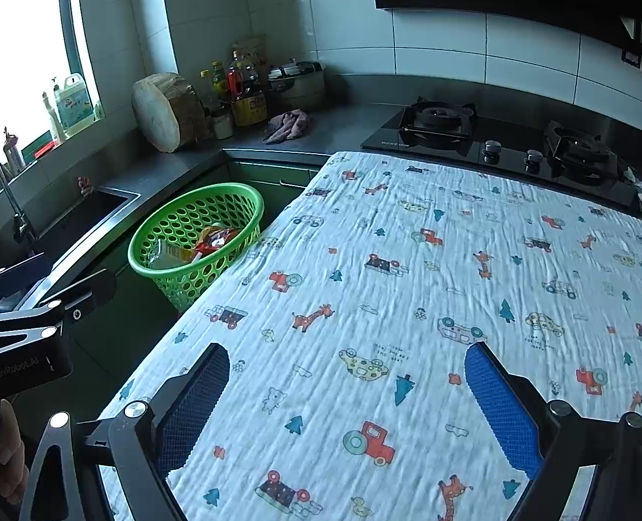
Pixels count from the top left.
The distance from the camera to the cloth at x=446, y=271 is 357 mm.
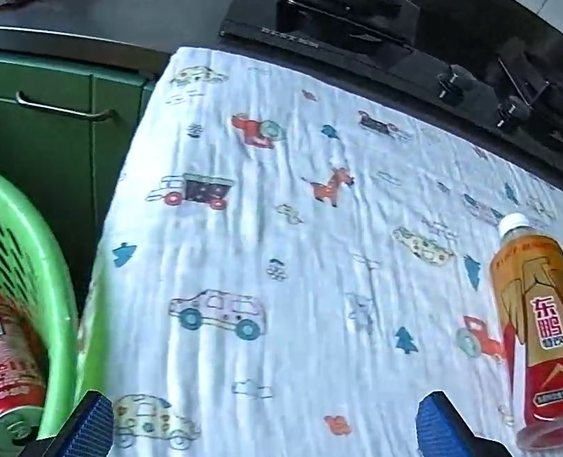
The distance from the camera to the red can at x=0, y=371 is 224 mm.
